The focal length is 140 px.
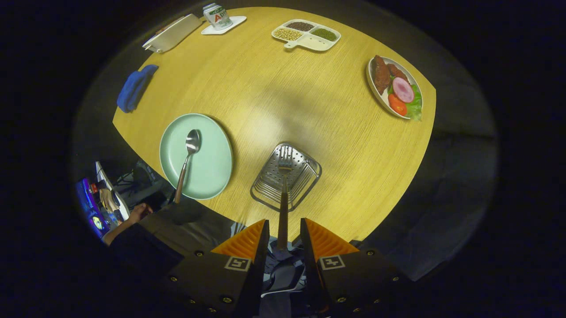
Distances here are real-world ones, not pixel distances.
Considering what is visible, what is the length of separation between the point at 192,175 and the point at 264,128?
210 millimetres

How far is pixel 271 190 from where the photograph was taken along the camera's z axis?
0.308 meters

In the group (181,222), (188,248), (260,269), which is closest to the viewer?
(260,269)

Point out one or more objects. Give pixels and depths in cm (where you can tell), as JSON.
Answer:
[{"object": "wire cutlery holder", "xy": [305, 174]}, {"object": "green plate", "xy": [216, 163], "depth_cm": 28.6}, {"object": "tabletop", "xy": [309, 96], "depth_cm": 26.5}]

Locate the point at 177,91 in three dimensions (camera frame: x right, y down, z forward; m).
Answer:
(-0.287, -0.221, 0.248)

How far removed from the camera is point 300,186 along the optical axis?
30.6 centimetres

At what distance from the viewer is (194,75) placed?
24.1 cm

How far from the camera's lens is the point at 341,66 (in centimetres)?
24.3

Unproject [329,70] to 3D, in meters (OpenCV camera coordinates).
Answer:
(0.095, -0.240, 0.248)

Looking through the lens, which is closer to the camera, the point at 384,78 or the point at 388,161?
the point at 384,78

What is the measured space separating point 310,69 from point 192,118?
0.284 metres

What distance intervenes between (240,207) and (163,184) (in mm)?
1273

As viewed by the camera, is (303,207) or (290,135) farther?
(303,207)

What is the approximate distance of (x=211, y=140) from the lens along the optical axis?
27.4cm

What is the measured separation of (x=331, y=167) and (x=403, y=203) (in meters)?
0.307

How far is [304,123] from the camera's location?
278 millimetres

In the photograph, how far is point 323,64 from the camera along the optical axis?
0.244 m

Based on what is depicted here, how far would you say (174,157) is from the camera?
27.8 cm
